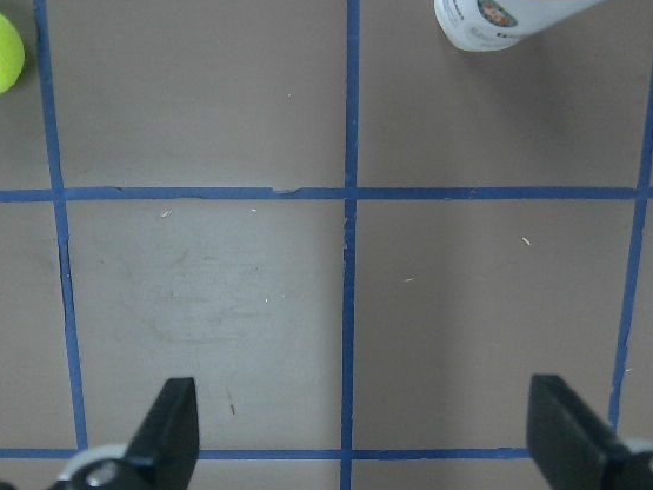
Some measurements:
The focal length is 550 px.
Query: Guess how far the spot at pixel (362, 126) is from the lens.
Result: 439 mm
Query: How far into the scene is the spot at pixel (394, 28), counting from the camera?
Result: 425 mm
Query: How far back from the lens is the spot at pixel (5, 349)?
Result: 474 mm
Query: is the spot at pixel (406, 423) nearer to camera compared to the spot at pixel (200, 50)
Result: no
